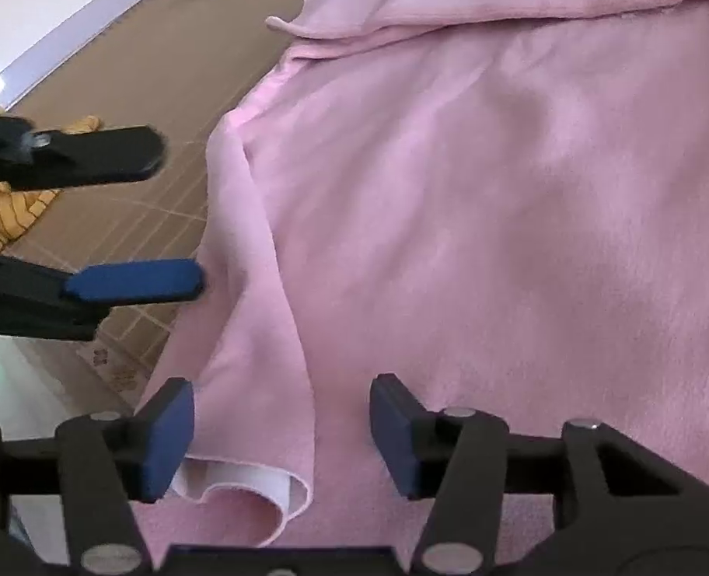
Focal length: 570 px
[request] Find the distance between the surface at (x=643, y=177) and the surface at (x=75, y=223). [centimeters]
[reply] ~41.8 cm
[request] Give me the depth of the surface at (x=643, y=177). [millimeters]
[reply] ~172 mm
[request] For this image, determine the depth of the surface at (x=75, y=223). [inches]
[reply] ~17.2 in
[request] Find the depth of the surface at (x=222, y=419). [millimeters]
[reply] ~156 mm
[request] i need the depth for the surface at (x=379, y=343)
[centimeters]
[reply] ~19.1 cm
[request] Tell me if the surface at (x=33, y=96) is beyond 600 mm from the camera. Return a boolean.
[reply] true
